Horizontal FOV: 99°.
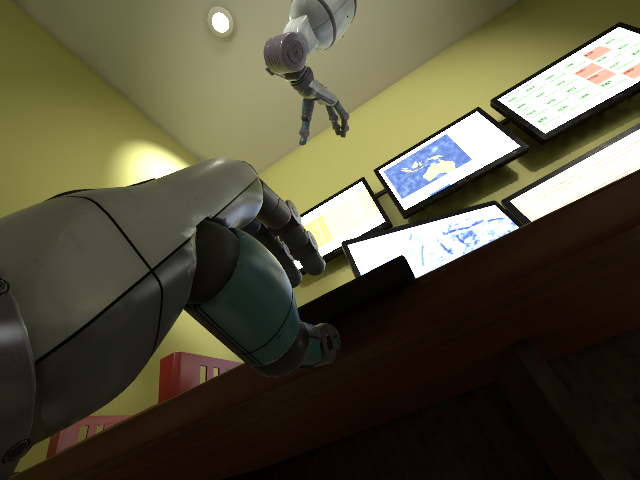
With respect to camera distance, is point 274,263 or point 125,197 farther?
point 274,263

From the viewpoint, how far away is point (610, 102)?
45.60 inches

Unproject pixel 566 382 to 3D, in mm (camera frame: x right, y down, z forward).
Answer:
(792, 458, 885)

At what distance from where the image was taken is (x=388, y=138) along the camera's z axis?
1.875 m

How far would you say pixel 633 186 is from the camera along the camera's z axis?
0.624ft

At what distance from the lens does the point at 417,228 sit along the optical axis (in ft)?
2.770

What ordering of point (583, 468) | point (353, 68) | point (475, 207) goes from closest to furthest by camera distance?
point (583, 468) → point (475, 207) → point (353, 68)

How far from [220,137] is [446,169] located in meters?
1.606

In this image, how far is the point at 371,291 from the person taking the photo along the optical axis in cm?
23.1

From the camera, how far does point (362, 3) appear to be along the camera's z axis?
1.690 metres

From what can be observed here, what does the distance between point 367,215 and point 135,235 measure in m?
1.441

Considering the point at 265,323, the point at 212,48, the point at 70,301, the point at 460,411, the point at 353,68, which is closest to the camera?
the point at 70,301

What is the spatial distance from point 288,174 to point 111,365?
87.58 inches

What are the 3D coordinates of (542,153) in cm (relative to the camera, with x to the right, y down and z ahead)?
(108.2, -42.1, 133.9)

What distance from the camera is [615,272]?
258mm

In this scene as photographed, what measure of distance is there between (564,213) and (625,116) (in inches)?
66.06

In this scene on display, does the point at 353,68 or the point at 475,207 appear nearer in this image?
the point at 475,207

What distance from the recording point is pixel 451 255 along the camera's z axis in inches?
30.17

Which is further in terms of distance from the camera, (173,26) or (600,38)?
(173,26)

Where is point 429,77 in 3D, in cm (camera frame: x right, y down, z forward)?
(78.5, -116.5, 197.2)

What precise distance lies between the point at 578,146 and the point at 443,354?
1521mm

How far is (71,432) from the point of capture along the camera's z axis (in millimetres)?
422

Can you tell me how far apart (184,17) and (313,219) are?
1322mm
